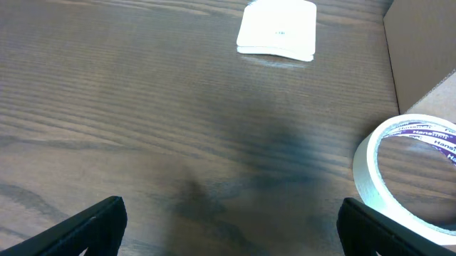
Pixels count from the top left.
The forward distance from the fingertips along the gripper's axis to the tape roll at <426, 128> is 9.0 cm.
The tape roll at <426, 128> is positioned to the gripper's right.
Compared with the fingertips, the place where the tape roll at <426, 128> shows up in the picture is higher.
